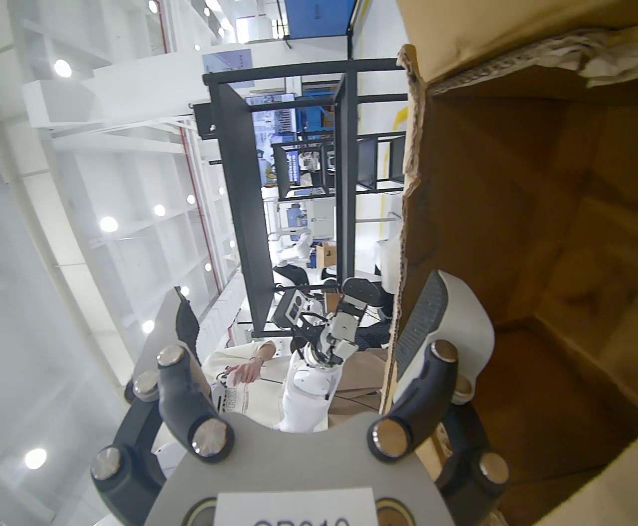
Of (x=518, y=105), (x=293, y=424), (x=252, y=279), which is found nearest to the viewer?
(x=518, y=105)

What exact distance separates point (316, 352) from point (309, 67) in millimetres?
629

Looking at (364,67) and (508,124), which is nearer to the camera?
(508,124)

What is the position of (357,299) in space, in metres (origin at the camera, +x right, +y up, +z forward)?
(0.077, -0.068, 0.399)

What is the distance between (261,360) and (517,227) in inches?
37.13

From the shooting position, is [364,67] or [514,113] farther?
[364,67]

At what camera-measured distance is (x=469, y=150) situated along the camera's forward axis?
17.8 centimetres

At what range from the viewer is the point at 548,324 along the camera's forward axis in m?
0.228

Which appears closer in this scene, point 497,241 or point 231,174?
point 497,241

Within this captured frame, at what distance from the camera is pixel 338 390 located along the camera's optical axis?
835 millimetres

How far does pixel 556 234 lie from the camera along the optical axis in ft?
0.703

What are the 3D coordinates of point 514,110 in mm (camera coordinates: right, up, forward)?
(153, 111, 165)

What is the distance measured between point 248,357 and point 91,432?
4190 millimetres

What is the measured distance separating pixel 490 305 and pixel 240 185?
2.109ft

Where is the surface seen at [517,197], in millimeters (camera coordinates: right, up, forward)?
(182, 54, 200)

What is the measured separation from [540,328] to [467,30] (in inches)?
11.08

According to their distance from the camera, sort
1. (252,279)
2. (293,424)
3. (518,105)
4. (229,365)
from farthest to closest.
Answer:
(229,365), (252,279), (293,424), (518,105)

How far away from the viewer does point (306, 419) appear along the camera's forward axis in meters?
0.521

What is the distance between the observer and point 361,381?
0.839m

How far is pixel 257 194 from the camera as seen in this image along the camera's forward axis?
32.94 inches

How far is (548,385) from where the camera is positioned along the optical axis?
202 mm

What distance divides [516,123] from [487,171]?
3.9cm

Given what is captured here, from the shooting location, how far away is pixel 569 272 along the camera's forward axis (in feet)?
0.692
